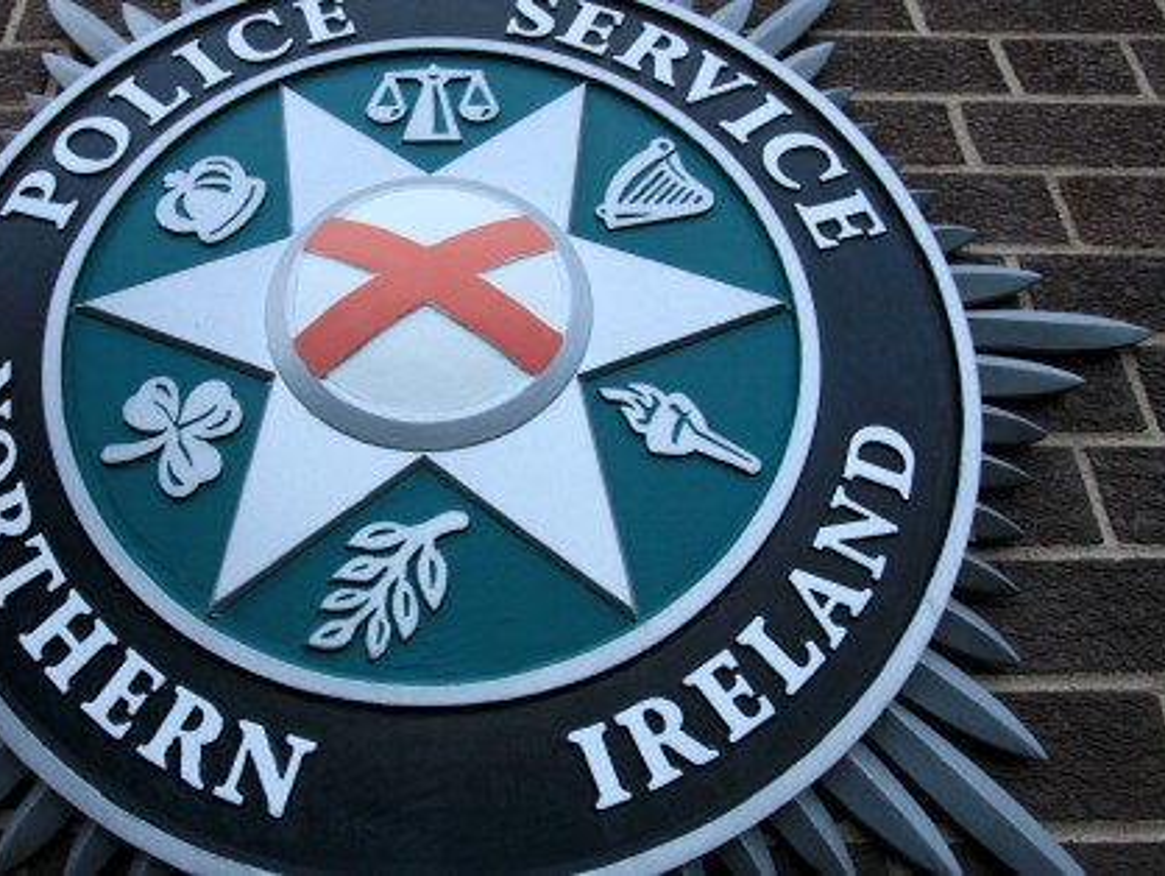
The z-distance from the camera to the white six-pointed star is 36.3 inches.
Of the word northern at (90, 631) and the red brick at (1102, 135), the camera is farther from the red brick.
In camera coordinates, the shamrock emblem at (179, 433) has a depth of 37.3 inches.
